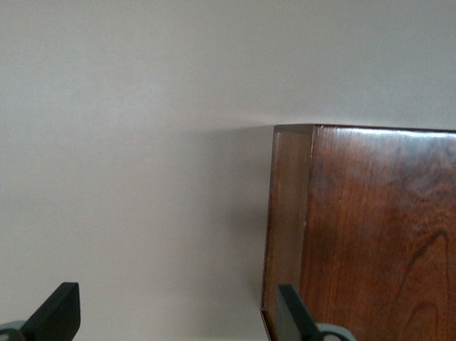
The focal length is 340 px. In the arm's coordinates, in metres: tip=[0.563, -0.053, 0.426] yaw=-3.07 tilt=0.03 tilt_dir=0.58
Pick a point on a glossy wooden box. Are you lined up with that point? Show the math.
Glossy wooden box: at (369, 232)
Going straight down, the gripper lands at: (198, 186)
Offset right in the picture ≈ 0.202 m
Offset up in the picture ≈ -0.031 m
Picture right, in the arm's axes = (cos(yaw), sin(yaw)) = (cos(-3.07), sin(-3.07)) = (-0.997, -0.072)
Picture up, in the arm's axes = (-sin(yaw), cos(yaw)) = (0.072, -0.997)
Move = offset right * picture right + offset up * picture up = 0.202 * (-0.997, -0.072) + (-0.031) * (0.072, -0.997) = (-0.204, 0.016) m
New position = tip + move = (0.563, -0.053) + (-0.204, 0.016) = (0.359, -0.037) m
Distance to move = sqrt((-0.204)^2 + 0.016^2) = 0.205 m
Lined up (within 0.02 m)? 0.205 >= 0.02, so no
